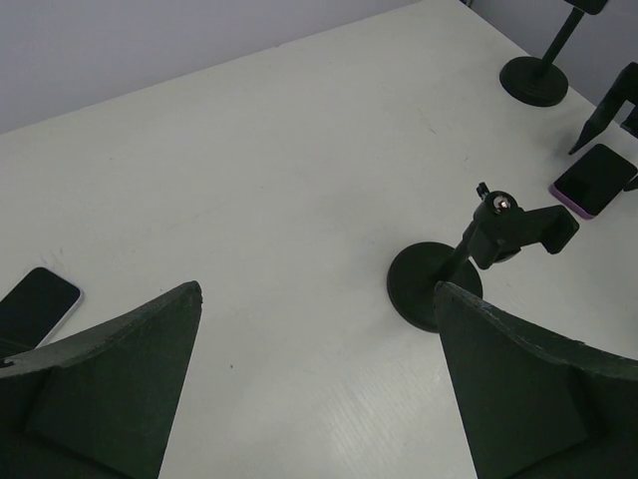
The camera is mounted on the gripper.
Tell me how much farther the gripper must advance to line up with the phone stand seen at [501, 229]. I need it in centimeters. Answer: Roughly 10.7 cm.
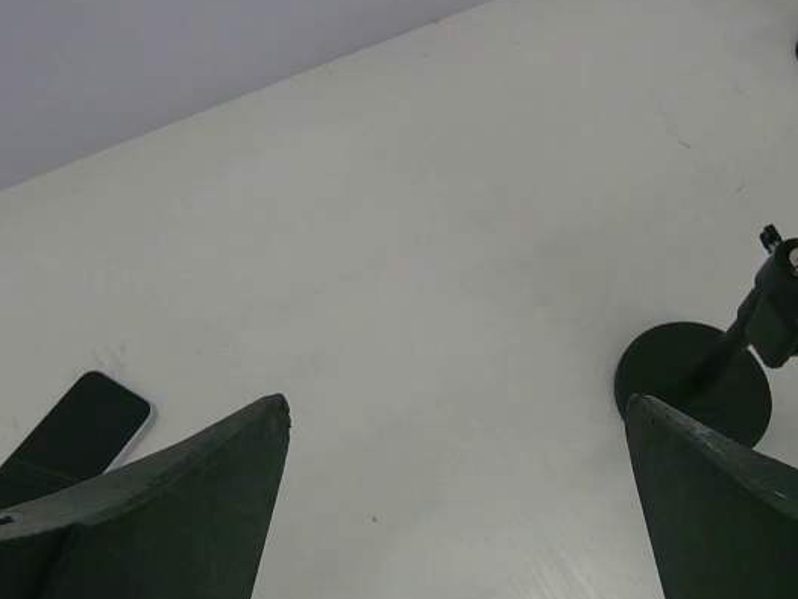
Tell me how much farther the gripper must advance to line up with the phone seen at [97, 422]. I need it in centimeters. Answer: Roughly 14.3 cm.
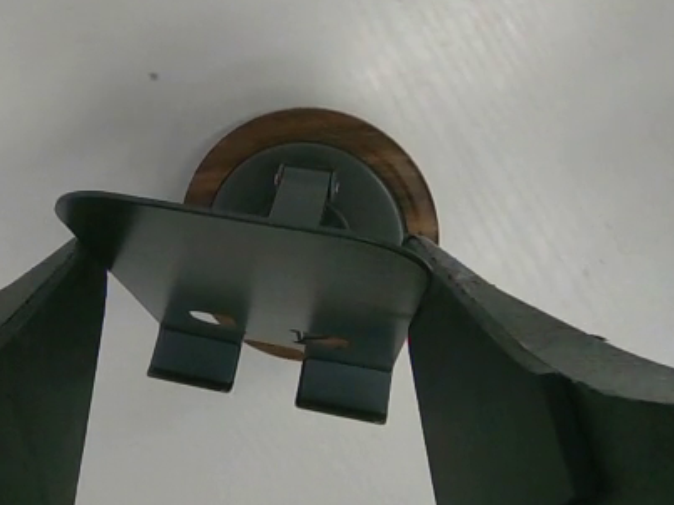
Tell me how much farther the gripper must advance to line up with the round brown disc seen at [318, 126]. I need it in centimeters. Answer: Roughly 8.6 cm.
